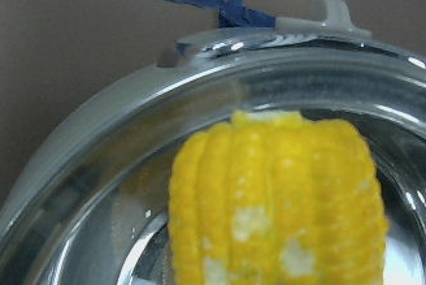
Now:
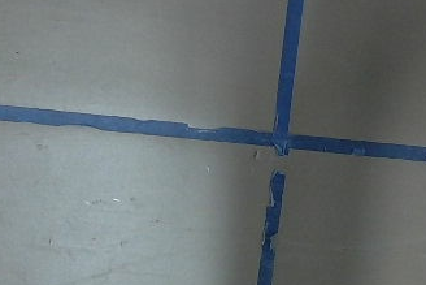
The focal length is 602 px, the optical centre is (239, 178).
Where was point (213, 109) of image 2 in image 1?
out of view
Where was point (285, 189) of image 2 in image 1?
out of view
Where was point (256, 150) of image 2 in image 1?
out of view
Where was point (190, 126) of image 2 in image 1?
out of view
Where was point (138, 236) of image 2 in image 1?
out of view
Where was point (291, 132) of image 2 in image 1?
out of view
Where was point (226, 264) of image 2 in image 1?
out of view
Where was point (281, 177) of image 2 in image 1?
out of view
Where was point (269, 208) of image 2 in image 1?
out of view
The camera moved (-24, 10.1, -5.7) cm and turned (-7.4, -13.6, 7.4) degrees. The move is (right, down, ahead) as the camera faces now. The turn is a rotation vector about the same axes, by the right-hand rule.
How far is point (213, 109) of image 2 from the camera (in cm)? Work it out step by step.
Match in image 1: out of view, so can't triangulate
Depth by eye ≈ 39.0 cm
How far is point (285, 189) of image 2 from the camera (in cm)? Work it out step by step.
Match in image 1: out of view, so can't triangulate
Depth by eye ≈ 40.6 cm
